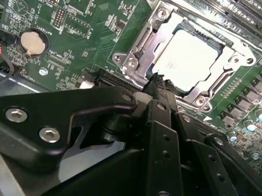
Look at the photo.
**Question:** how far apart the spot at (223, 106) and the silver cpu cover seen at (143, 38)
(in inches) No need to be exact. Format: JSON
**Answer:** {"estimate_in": 4}

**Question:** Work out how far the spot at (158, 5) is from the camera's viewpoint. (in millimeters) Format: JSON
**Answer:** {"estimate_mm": 166}

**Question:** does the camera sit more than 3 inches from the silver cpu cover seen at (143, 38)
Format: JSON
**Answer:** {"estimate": true}

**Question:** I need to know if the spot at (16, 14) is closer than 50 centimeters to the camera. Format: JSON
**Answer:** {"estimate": true}

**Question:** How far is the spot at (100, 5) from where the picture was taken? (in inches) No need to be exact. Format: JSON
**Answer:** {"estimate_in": 7}

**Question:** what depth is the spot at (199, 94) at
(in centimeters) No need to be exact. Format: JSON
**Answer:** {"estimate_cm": 20}

